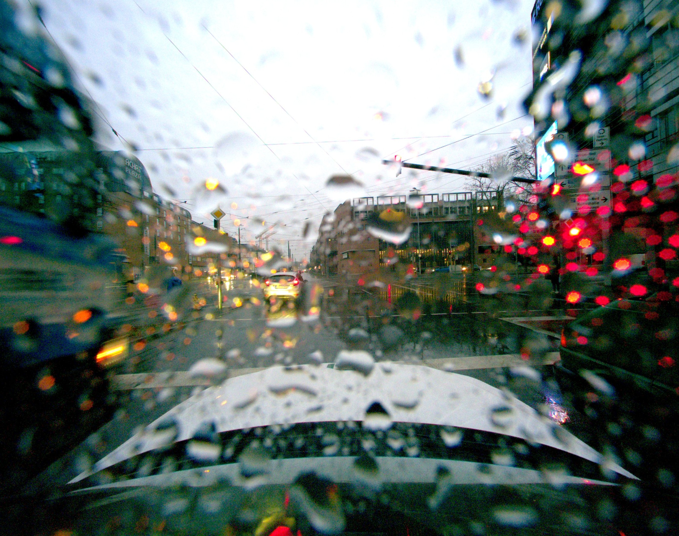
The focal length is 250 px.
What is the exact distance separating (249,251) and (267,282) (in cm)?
156

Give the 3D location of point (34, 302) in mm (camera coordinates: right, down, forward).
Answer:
(-1774, 207, 1454)

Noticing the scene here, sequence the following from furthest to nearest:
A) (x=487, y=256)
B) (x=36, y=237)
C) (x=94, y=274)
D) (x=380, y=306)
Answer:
(x=487, y=256) > (x=380, y=306) > (x=94, y=274) > (x=36, y=237)

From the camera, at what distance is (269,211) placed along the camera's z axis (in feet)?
37.2

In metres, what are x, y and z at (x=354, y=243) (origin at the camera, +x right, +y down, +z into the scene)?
(2.70, -6.05, 66.88)

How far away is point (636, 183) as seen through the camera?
11.3 meters

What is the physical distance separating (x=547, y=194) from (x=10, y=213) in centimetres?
1657

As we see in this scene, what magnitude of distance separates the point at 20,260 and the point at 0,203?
303mm

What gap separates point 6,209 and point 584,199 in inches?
667

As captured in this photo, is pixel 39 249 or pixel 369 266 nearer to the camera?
pixel 39 249

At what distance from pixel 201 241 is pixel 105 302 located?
9732 millimetres

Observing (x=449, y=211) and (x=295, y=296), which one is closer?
(x=295, y=296)

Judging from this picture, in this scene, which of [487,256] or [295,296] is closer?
[295,296]

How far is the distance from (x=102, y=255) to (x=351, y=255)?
219 feet

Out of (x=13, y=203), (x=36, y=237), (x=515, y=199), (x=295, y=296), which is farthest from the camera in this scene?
(x=515, y=199)

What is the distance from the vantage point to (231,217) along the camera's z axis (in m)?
10.8

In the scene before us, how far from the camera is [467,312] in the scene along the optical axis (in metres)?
8.49

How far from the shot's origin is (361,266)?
66.6 metres

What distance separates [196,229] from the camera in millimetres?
10304

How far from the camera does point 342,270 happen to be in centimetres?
7346

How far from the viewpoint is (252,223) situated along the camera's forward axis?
428 inches

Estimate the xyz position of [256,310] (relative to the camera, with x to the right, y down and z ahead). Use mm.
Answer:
(-3660, 1824, 10622)

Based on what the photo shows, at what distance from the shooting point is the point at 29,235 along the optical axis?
56.4 inches
